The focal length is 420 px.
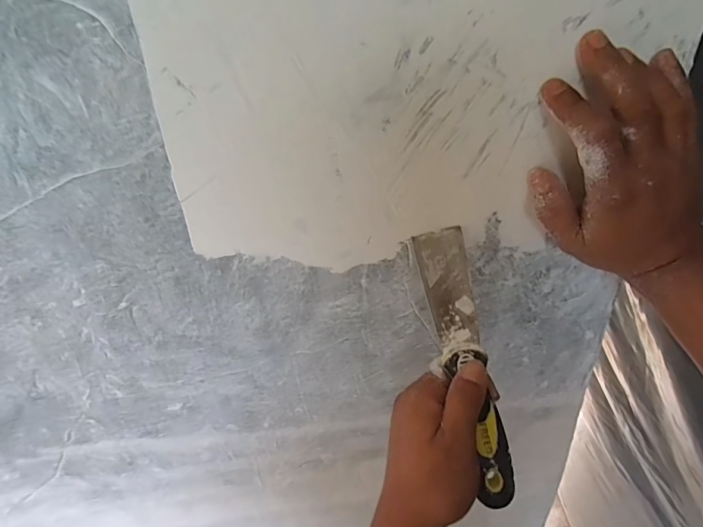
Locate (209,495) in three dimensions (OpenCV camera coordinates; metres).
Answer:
(-0.162, 0.267, 0.468)

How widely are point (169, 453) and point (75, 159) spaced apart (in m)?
0.308

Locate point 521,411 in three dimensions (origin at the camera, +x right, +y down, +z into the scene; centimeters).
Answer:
(18.1, 15.8, 42.9)

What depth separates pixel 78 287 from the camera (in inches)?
12.54

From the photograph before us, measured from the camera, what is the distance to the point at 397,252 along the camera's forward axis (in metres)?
0.321

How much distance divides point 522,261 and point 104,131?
0.308m

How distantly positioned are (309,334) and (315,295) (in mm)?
41

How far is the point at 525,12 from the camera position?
9.58 inches

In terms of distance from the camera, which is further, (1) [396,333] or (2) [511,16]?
(1) [396,333]

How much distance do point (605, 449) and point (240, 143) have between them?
2.990 feet

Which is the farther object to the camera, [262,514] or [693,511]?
[693,511]

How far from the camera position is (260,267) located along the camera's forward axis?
0.321 m

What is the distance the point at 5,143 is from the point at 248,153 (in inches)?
5.68

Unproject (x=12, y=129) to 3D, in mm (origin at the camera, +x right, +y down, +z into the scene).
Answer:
(-203, -80, 261)

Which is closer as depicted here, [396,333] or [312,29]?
[312,29]

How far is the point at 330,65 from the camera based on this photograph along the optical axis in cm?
25.4

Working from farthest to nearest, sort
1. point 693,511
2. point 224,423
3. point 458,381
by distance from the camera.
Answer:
point 693,511, point 224,423, point 458,381

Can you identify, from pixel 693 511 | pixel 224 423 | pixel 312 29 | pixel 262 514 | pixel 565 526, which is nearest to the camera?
pixel 312 29

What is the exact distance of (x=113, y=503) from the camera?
0.462 metres

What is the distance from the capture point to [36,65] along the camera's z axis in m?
0.244

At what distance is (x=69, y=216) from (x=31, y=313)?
3.87 inches

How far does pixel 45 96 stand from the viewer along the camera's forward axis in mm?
253

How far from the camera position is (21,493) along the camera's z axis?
0.442 meters
